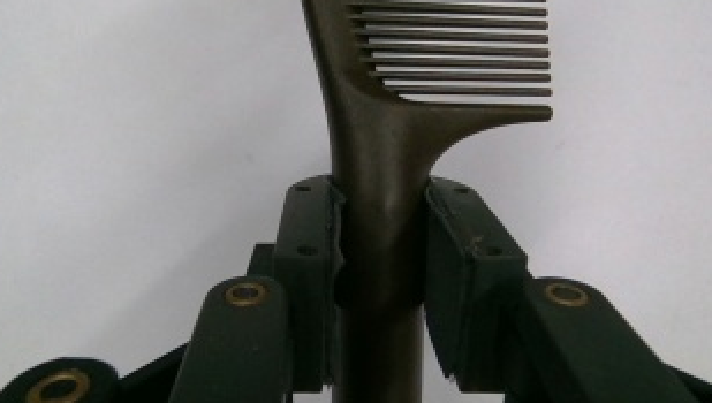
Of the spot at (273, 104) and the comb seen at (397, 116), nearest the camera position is the comb seen at (397, 116).
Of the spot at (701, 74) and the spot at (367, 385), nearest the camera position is the spot at (367, 385).
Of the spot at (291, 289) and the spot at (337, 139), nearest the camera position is the spot at (291, 289).
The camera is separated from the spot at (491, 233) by 0.085m.
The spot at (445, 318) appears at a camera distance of 0.087m.
